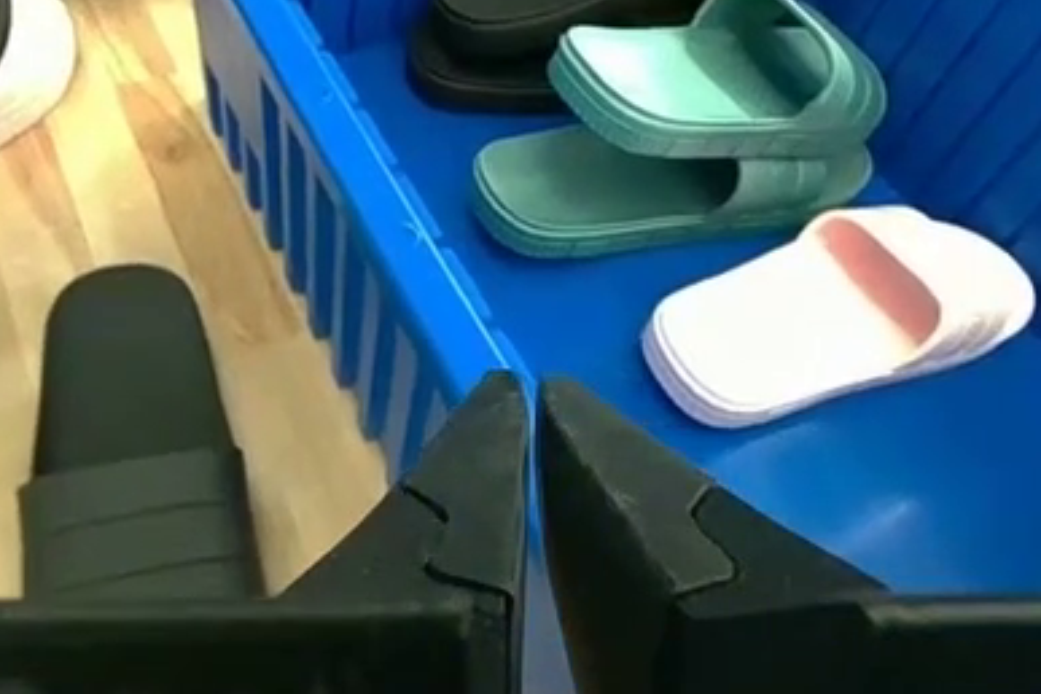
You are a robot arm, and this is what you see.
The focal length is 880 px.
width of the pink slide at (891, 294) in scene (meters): 0.097
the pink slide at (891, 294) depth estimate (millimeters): 468
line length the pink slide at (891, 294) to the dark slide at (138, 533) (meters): 0.388
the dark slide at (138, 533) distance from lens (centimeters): 33.7
